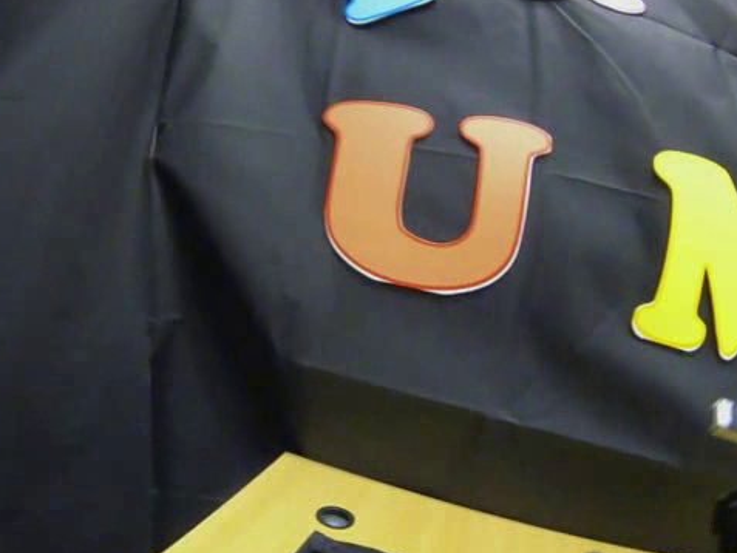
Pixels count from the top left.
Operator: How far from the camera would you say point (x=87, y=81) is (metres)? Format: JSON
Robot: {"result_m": 0.594}
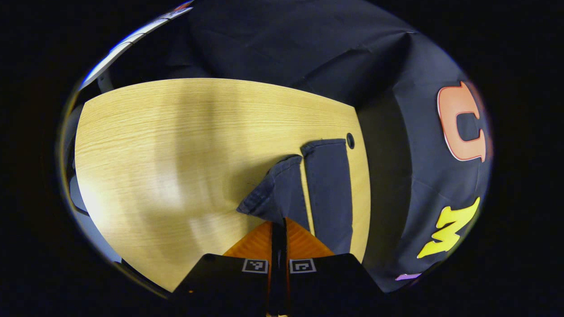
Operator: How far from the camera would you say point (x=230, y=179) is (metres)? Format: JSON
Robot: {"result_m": 0.185}
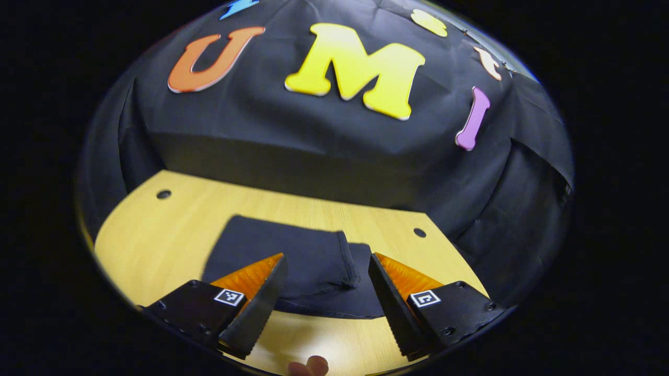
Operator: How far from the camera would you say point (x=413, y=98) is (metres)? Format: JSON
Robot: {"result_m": 0.365}
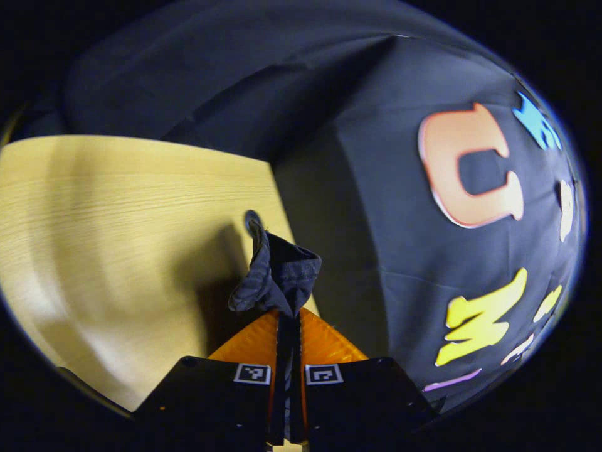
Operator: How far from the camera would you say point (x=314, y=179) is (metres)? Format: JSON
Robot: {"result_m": 0.414}
